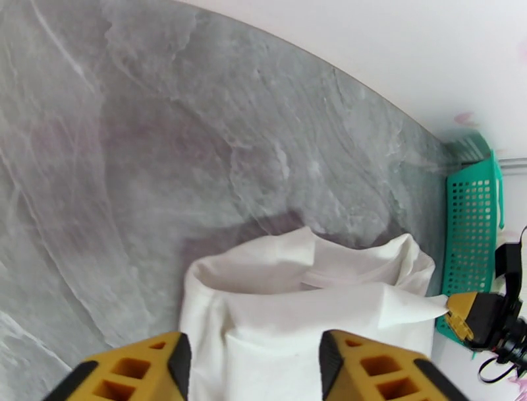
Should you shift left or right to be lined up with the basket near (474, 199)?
That's right.
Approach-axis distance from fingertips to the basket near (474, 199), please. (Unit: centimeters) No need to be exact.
About 24 centimeters along the axis.
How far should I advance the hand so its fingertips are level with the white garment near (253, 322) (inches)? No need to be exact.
The white garment near (253, 322) is 1 inch ahead.
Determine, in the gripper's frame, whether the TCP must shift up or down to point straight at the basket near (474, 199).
You'd move down.
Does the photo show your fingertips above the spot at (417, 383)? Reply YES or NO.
YES.
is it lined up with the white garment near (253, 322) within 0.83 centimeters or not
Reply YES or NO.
NO
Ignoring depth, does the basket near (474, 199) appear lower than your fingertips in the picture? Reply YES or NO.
NO.
